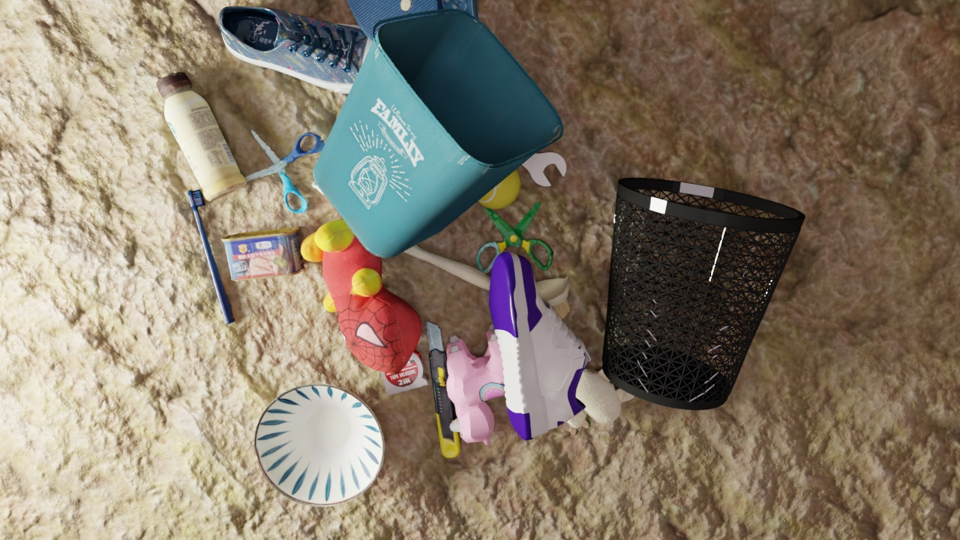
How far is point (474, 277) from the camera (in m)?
0.890
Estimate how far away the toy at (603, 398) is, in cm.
96.0
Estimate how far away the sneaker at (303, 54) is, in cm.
86.1
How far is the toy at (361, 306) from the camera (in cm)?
90.3
